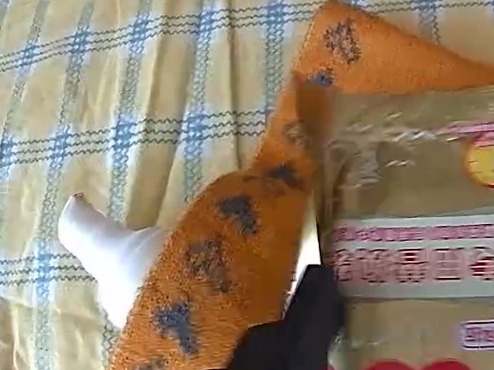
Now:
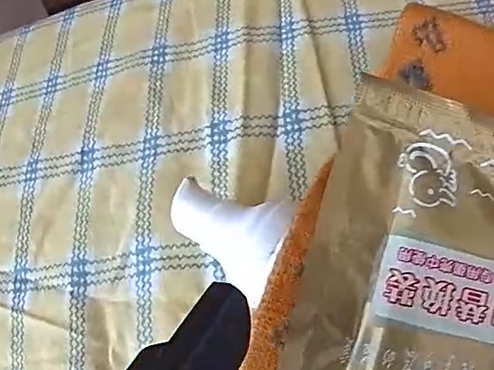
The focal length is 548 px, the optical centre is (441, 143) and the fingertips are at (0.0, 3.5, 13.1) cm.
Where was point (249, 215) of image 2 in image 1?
[125, 240]
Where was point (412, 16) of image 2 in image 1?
[325, 18]
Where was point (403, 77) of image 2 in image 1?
[311, 85]
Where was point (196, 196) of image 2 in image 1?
[81, 216]
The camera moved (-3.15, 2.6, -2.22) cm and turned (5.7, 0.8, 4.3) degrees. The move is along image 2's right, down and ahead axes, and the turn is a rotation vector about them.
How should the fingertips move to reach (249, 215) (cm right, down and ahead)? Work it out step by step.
Match in image 1: (125, 240)
Lens distortion: too large to triangulate
Depth ≈ 14.5 cm
Right of the camera ≈ -5.3 cm
Down from the camera ≈ 2.0 cm
From the fingertips = (right, down, depth) - fingertips = (-5.3, 2.0, 14.5) - (0.0, 3.5, 13.1) = (-5.3, -1.5, 1.4) cm
Between the fingers? no
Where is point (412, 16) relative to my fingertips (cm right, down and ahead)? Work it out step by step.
Match in image 1: (325, 18)
Lens distortion: small
Without the rotation = (325, 18) rotated by (-5.7, -0.8, -4.3) degrees = (312, 83)
Parallax in x = 312 - 412 = -100 px
Pixels from centre = 312 - 441 = -129 px
Depth = (focal length · move right - pixels from centre · move ahead) / parallax = (548 · (-3.15) - (-129) · (-2.22)) / (-100) = (-1726.2 - 286.38) / (-100) = -2012.58 / (-100) = 20.1 cm
Right of the camera = (x - centre x) · depth / focal length = (412 - 441) · 20.1 / 548 = -1.1 cm
Down from the camera = (y - centre y) · depth / focal length = (16 - 143) · 20.1 / 548 = -4.7 cm
From the fingertips = (right, down, depth) - fingertips = (-1.1, -4.7, 20.1) - (0.0, 3.5, 13.1) = (-1.1, -8.2, 7.0) cm
Between the fingers? no
